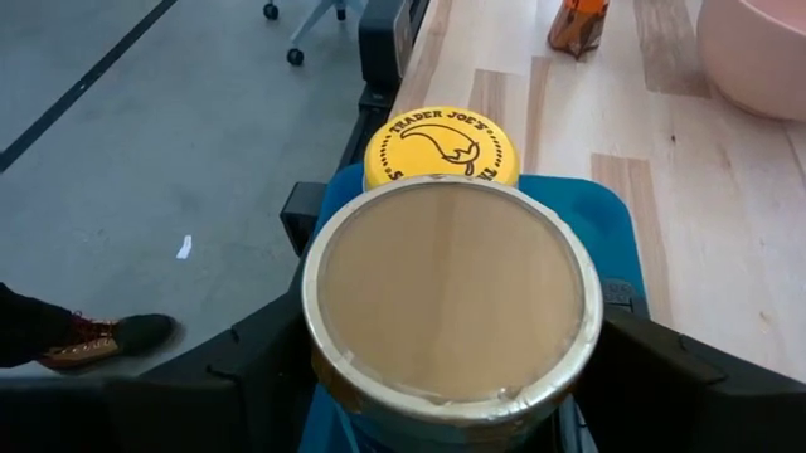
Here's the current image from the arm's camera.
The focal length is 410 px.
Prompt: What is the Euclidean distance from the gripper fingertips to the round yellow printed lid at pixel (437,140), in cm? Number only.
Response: 5.0

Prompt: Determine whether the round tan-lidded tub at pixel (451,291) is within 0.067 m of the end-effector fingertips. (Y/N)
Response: Y

